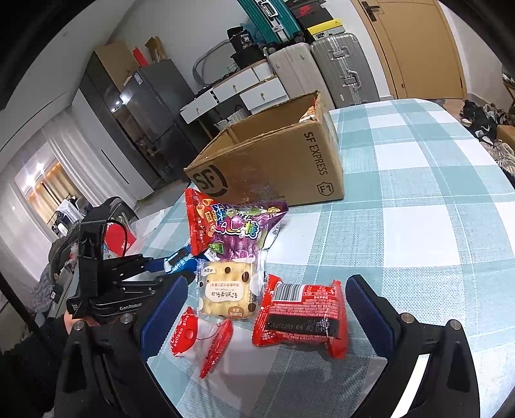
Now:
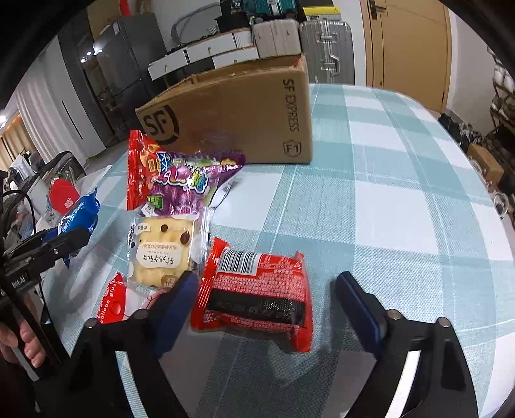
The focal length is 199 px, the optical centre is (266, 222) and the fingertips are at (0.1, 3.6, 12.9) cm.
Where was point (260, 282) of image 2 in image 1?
[304, 306]
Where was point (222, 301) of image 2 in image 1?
[276, 322]
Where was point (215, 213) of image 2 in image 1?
[268, 253]
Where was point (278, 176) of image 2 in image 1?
[317, 214]
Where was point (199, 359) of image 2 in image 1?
[258, 369]
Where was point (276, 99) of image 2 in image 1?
[301, 151]
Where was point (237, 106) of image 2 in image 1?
[272, 161]
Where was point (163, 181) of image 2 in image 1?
[221, 231]
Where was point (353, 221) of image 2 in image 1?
[382, 246]
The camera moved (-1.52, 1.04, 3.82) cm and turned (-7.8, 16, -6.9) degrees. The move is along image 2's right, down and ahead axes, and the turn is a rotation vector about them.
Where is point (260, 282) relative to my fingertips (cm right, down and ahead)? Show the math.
Same point in image 1: (304, 306)
Lens distortion: too large to triangulate
Estimated depth ≈ 11.3 cm
Right of the camera = (x - centre x) × depth / focal length = (260 - 266) × 11.3 / 199 = -0.3 cm
Down from the camera = (y - centre y) × depth / focal length = (282 - 222) × 11.3 / 199 = 3.4 cm
From the fingertips = (right, down, depth) - fingertips = (-0.3, 3.4, 11.3) - (0.1, 3.6, 12.9) = (-0.4, -0.2, -1.6) cm
Between the fingers? yes
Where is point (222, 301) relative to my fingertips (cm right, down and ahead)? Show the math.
Same point in image 1: (276, 322)
Lens distortion: too large to triangulate
Estimated depth ≈ 11.2 cm
Right of the camera ≈ -2.7 cm
Down from the camera ≈ 4.8 cm
From the fingertips = (right, down, depth) - fingertips = (-2.7, 4.8, 11.2) - (0.1, 3.6, 12.9) = (-2.8, 1.2, -1.7) cm
Between the fingers? maybe
